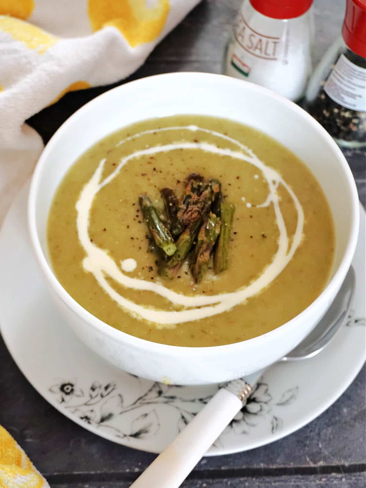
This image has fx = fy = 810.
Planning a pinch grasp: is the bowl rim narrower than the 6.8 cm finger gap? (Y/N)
N
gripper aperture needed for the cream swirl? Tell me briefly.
Approximately 10.9 cm.
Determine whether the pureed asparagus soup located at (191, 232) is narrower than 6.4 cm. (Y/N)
N
